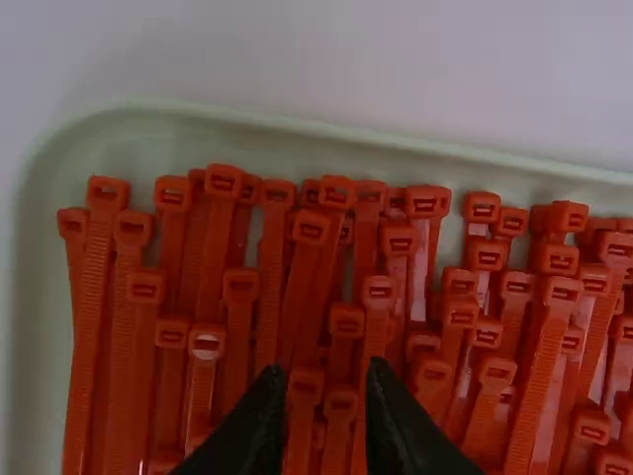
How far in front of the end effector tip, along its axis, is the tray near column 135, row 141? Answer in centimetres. Approx. 3.4 centimetres.
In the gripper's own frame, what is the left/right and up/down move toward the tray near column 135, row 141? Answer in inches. The sideways and vertical offset from the gripper's axis to the tray near column 135, row 141 is 2.0 inches left and 2.0 inches up.
